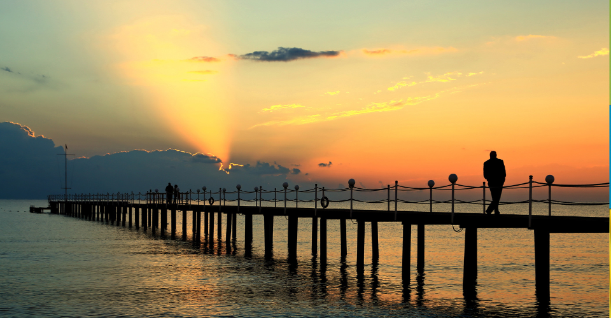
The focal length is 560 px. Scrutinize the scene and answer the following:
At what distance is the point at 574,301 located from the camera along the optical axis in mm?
20734

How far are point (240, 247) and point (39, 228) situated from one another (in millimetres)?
38153

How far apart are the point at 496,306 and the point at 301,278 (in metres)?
8.58

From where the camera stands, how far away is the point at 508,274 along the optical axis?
28109 mm

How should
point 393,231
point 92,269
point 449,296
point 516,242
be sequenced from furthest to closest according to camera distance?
point 393,231 > point 516,242 > point 92,269 > point 449,296

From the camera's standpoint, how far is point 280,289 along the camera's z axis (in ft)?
70.7

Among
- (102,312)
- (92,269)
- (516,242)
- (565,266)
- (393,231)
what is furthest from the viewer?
(393,231)

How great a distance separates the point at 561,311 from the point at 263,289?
413 inches

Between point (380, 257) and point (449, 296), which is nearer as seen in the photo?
point (449, 296)

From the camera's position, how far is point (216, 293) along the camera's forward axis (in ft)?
68.1

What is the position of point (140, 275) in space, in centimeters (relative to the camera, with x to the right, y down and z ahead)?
(-742, 527, 2533)

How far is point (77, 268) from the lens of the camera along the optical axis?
2822cm

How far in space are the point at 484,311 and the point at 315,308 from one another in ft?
18.0

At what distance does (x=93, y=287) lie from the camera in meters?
22.0

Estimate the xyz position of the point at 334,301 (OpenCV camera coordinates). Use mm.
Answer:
(995, 4888, 19297)

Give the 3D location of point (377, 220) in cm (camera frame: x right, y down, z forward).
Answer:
(318, 271, 2475)

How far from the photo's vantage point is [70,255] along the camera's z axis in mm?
34938

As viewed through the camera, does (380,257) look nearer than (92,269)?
No

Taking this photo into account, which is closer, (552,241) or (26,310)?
(26,310)

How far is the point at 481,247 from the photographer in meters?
45.8

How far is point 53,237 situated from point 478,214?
42.3 metres

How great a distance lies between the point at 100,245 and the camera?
4188 centimetres

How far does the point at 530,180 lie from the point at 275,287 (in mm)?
10449
